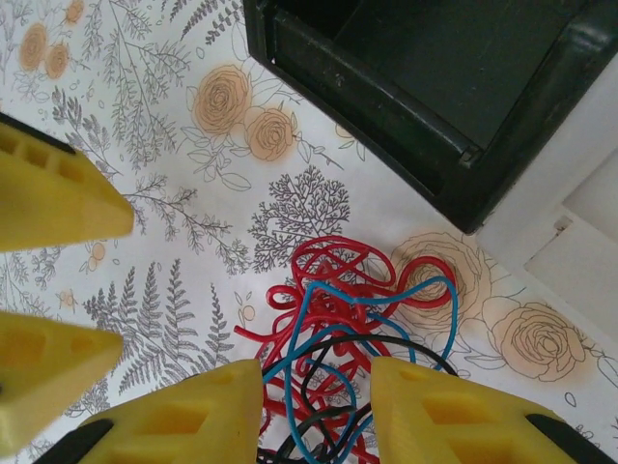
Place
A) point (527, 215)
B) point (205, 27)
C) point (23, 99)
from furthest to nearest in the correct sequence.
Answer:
point (23, 99) > point (205, 27) > point (527, 215)

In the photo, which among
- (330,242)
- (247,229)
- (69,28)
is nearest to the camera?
(330,242)

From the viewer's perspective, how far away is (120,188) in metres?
0.241

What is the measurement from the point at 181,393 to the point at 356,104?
0.102 meters

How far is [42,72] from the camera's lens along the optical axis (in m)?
0.296

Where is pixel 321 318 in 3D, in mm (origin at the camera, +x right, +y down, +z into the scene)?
(4, 34, 149)

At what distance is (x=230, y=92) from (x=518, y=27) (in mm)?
139

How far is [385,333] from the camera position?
0.157 metres

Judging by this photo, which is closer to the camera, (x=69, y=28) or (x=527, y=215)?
(x=527, y=215)

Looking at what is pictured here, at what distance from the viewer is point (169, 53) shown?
23.1 cm

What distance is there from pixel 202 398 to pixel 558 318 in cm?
12.2

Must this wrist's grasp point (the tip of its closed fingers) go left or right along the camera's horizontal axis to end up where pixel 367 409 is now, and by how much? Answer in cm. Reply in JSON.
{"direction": "right", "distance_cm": 1.9}

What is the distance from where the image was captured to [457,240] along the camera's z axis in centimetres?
14.7

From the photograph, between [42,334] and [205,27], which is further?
[205,27]

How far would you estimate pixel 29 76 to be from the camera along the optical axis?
11.97 inches

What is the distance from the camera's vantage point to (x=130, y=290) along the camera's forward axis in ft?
0.750

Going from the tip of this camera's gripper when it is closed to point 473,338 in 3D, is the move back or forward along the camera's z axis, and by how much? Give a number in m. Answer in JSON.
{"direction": "forward", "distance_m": 0.049}

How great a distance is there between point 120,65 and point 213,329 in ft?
0.619

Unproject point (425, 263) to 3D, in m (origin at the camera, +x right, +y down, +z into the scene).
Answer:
(0.046, 0.013, 0.152)

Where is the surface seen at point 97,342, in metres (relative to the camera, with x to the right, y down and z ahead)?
(-0.066, 0.034, 0.114)

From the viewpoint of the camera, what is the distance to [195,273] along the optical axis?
207 millimetres

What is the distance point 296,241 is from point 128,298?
0.121 meters

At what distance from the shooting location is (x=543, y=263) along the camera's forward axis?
0.101 metres

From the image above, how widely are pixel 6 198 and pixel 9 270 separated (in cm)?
20.4

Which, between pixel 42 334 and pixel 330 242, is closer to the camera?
pixel 42 334

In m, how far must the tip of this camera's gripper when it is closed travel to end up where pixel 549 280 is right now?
0.068

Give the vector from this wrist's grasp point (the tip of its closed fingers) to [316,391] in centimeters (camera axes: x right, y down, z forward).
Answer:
(0.1, 3.4, 7.1)
